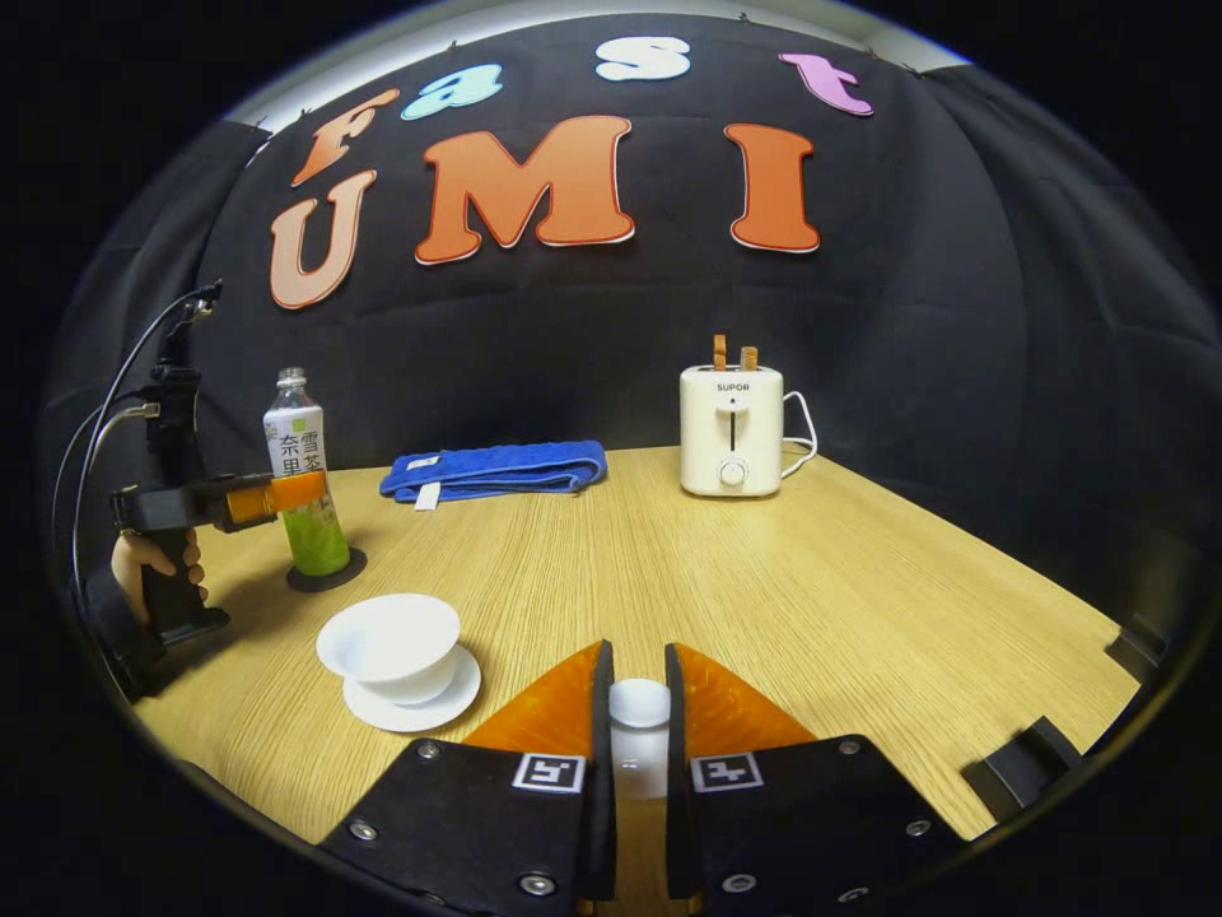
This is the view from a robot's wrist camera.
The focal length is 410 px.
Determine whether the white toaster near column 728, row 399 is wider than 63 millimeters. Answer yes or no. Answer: yes
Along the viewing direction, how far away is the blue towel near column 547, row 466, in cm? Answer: approximately 56.2 centimeters
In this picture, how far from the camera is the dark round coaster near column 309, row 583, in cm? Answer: approximately 28.5 centimeters
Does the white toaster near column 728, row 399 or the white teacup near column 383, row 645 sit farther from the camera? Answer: the white toaster
